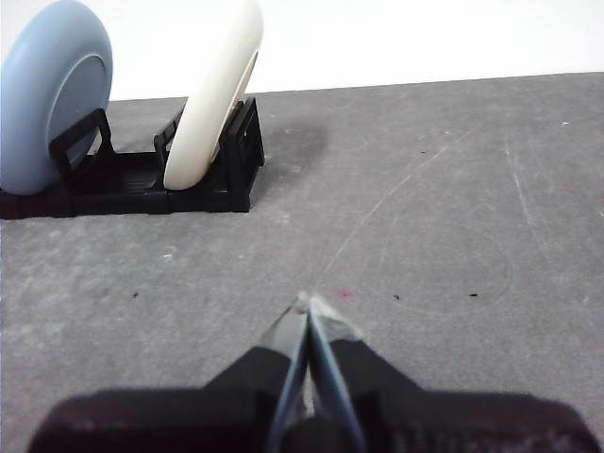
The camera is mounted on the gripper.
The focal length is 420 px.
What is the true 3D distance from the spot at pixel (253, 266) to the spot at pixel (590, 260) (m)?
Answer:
Roughly 0.255 m.
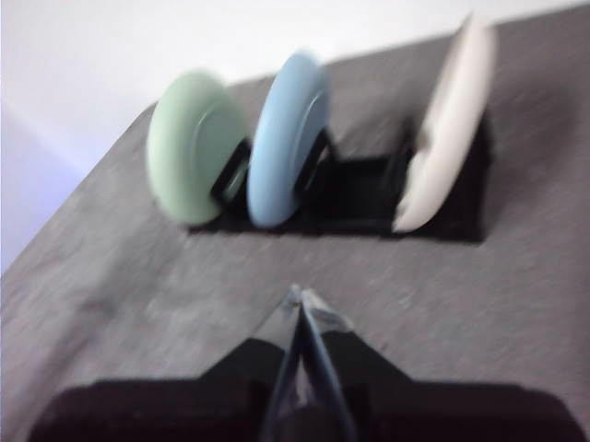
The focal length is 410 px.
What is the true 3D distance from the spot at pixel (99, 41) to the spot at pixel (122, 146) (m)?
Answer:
Roughly 0.232 m.
